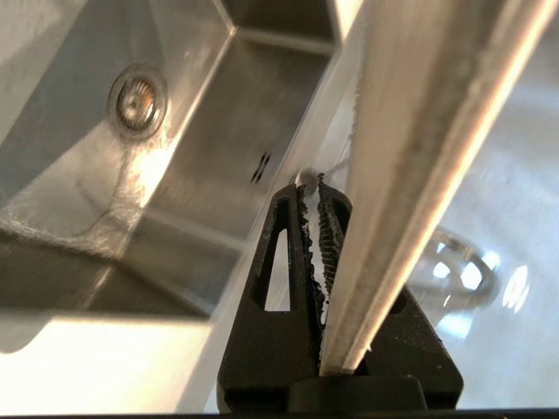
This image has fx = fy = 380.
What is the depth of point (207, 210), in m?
0.622
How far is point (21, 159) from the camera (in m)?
0.441
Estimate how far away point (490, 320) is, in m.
0.556
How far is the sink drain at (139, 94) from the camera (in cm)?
57.0
